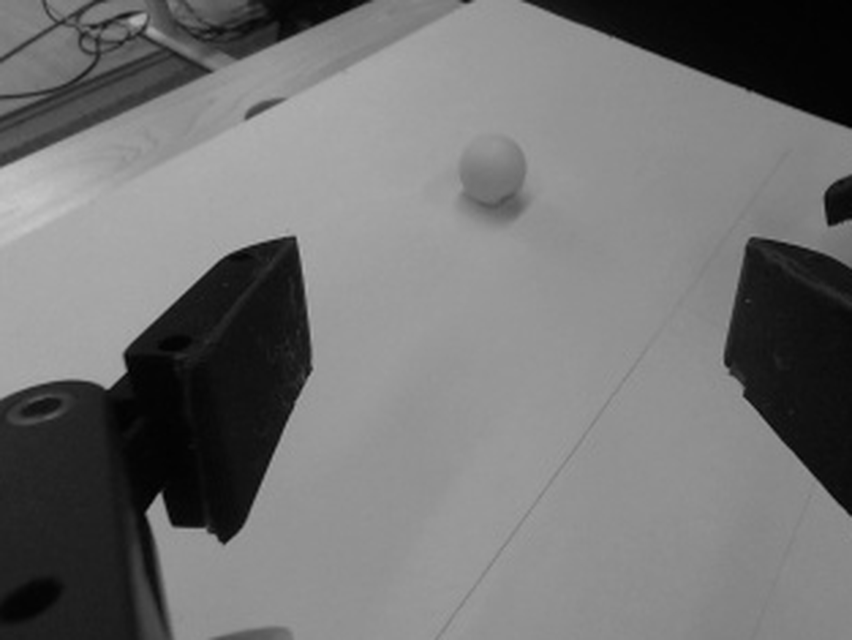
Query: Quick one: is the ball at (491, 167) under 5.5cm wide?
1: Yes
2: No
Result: 1
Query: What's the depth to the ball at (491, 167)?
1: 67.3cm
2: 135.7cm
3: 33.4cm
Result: 3
